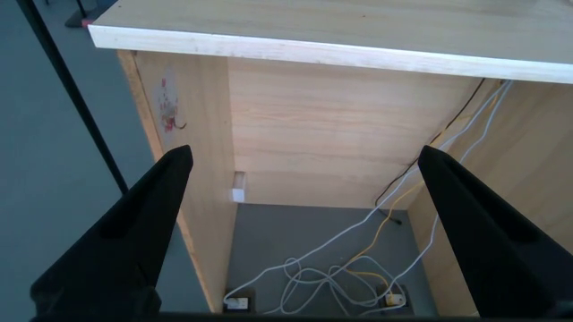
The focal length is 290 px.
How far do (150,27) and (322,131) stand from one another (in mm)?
767

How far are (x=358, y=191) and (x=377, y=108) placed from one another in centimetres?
40.0

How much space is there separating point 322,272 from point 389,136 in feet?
1.752

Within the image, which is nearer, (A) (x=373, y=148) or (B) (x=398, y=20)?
(B) (x=398, y=20)

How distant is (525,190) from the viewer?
2.464 ft

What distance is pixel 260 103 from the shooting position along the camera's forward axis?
34.57 inches

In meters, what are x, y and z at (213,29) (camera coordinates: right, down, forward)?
(-0.058, -0.108, 0.234)

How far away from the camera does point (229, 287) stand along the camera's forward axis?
1.048 meters

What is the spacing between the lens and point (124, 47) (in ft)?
0.778

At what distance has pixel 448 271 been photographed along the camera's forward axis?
3.360ft

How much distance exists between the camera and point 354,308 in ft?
3.438

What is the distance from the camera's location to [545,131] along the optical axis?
2.312ft

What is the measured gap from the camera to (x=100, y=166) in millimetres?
1302

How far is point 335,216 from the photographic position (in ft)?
4.104

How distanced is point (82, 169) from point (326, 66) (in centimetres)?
112.3

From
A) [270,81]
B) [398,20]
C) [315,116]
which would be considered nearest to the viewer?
[398,20]

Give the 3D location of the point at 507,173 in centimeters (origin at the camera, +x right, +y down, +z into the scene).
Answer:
(57.2, 0.9, 80.3)

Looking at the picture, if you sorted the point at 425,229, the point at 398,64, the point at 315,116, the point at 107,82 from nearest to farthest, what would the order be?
the point at 398,64
the point at 315,116
the point at 425,229
the point at 107,82

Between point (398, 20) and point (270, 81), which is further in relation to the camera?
point (270, 81)

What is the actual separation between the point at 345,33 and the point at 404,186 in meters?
1.027

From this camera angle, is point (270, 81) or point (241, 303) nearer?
point (270, 81)

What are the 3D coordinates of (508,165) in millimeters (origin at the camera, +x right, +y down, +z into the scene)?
(573, -10, 797)

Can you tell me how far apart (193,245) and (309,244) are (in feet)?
2.252
